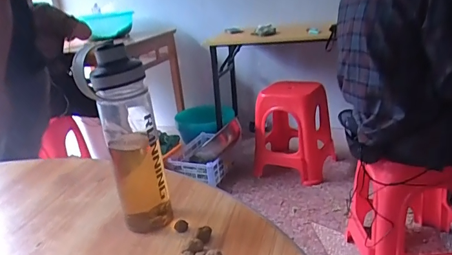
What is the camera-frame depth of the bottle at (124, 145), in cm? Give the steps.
Edges: (98, 41), (166, 225)
Actual size parallel to the image plane ≈ 26.2 cm
Size in pixels = √((166 - 98)² + (225 - 41)²) = 196 px
Focal length ≈ 400 px
Depth = focal length · actual size / size in pixels = 400 · 26.2 / 196 = 53.5 cm
